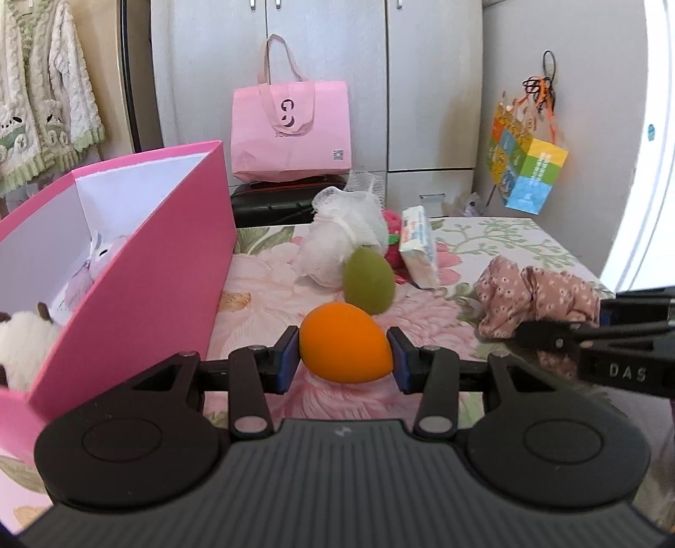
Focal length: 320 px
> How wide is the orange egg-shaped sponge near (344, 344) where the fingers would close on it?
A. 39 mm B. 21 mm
A.
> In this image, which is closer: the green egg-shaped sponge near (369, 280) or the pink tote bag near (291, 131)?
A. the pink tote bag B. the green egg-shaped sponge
B.
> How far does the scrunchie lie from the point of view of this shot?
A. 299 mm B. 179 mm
B.
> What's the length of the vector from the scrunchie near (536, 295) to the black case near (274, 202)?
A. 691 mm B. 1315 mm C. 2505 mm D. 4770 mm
A.
